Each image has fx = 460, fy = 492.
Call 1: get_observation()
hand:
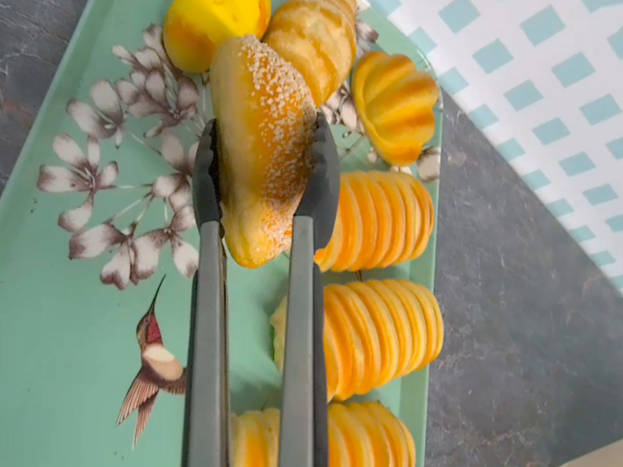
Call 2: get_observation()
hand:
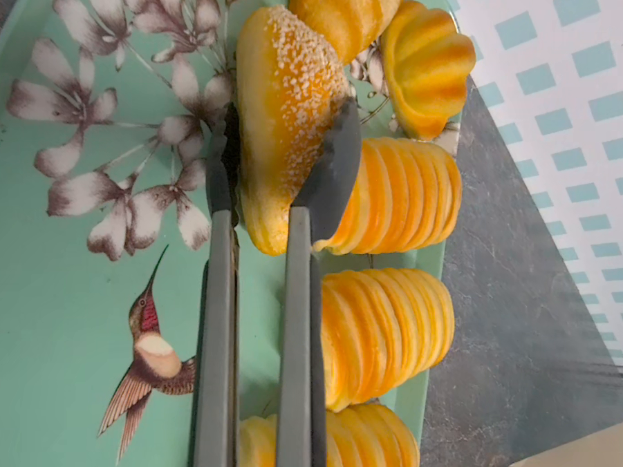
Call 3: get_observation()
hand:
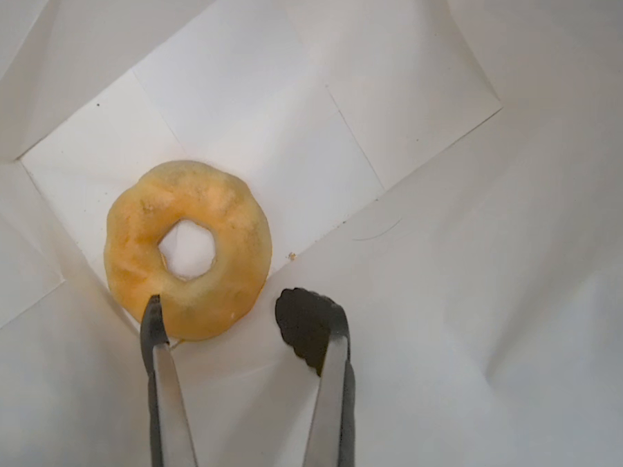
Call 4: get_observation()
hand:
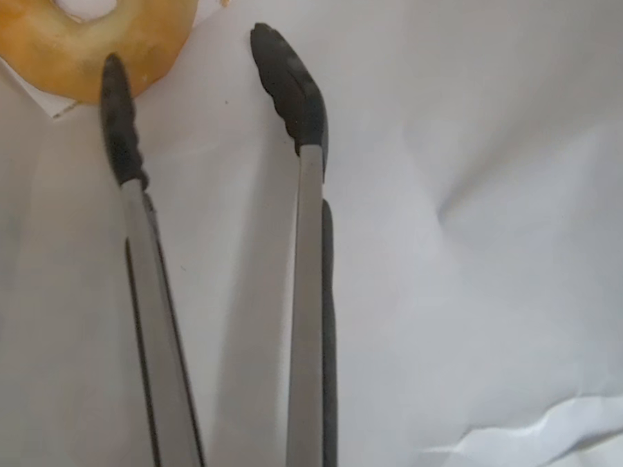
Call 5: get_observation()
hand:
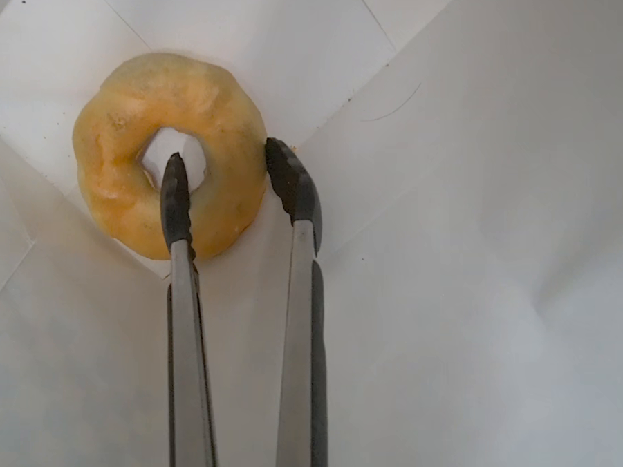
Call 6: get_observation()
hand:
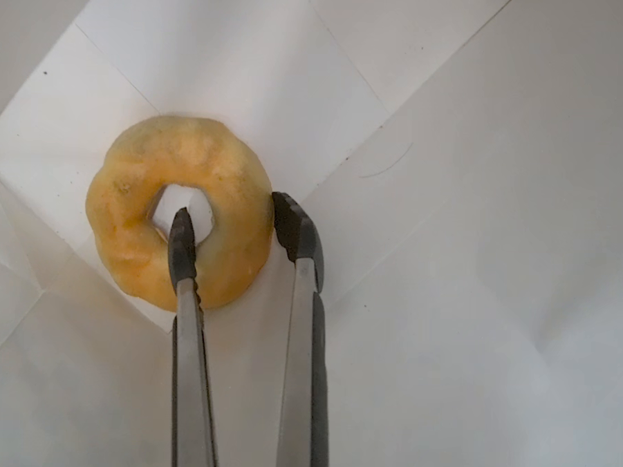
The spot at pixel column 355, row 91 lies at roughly 0.23 metres from the camera.
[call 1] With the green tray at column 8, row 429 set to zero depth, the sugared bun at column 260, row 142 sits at -0.04 metres.
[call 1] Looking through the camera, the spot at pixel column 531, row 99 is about 0.56 metres away.
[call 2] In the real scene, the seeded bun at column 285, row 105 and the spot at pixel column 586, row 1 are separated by 0.40 metres, point to point.
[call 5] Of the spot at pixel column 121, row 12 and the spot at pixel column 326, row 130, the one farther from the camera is the spot at pixel column 326, row 130.
